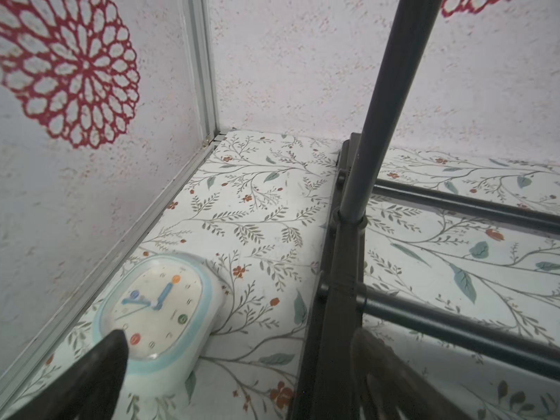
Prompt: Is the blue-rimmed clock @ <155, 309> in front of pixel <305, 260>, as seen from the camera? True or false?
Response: True.

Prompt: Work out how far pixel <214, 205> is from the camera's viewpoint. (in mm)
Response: 313 mm.

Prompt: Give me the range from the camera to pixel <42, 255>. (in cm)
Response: 21.9 cm.

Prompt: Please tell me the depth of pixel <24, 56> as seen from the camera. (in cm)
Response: 17.3 cm.

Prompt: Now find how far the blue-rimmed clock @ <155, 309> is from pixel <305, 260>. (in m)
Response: 0.151 m.

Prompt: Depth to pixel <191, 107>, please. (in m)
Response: 0.396 m.

